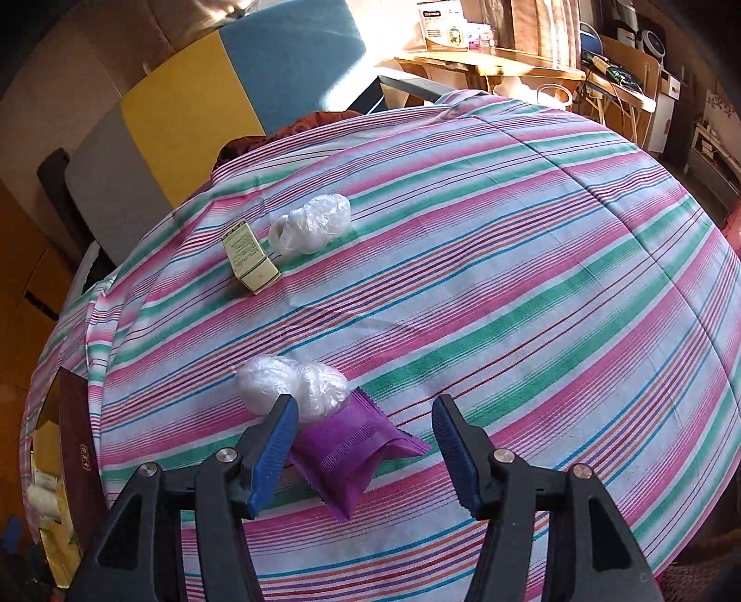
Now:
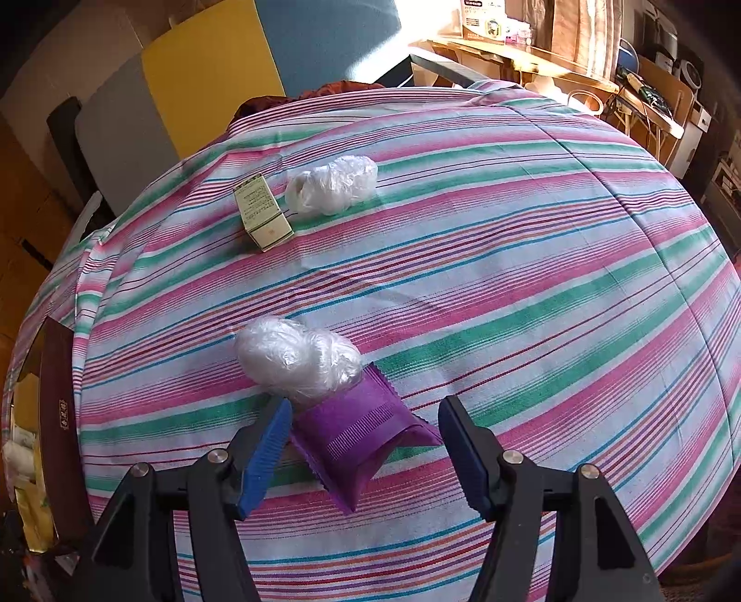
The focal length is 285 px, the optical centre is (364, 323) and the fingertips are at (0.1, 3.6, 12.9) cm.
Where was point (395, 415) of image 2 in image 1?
[378, 431]
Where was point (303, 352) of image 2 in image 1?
[294, 384]
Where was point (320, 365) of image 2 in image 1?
[310, 393]
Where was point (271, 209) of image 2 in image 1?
[257, 255]
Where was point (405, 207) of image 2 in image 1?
[380, 237]
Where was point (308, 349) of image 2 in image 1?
[298, 381]
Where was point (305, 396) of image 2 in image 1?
[300, 422]
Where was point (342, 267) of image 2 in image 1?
[326, 302]
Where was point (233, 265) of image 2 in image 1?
[229, 309]
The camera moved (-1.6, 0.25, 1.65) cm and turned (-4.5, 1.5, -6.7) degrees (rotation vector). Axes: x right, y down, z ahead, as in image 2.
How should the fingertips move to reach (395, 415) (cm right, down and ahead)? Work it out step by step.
In image 1: (378, 431)
Lens distortion: small
Corrected for the turn = (378, 431) rotated by (4.5, -1.5, 6.7) degrees = (359, 407)
Shift in x = 359 - 395 = -36 px
Pixels from centre = 359 - 364 = -5 px
Depth = (focal length · move right - pixels from centre · move ahead) / shift = (285 · (-1.6) - (-5) · 1.65) / (-36) = (-456 - (-8.25)) / (-36) = -447.75 / (-36) = 12.4 cm
Right of the camera = (x - centre x) · depth / focal length = (395 - 364) · 12.4 / 285 = 1.3 cm
Down from the camera = (y - centre y) · depth / focal length = (415 - 323) · 12.4 / 285 = 4.0 cm
Offset = (right, down, depth) - fingertips = (1.3, 4.0, 12.4) - (0.1, 3.6, 12.9) = (1.2, 0.4, -0.5) cm
Is that point where the fingertips would close? yes
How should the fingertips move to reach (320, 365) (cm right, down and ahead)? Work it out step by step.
In image 1: (310, 393)
Lens distortion: too large to triangulate
Estimated depth ≈ 13.6 cm
Right of the camera = (x - centre x) · depth / focal length = (320 - 364) · 13.6 / 285 = -2.1 cm
Down from the camera = (y - centre y) · depth / focal length = (365 - 323) · 13.6 / 285 = 2.0 cm
Offset = (right, down, depth) - fingertips = (-2.1, 2.0, 13.6) - (0.1, 3.6, 12.9) = (-2.2, -1.6, 0.7) cm
Is that point where the fingertips would close? maybe
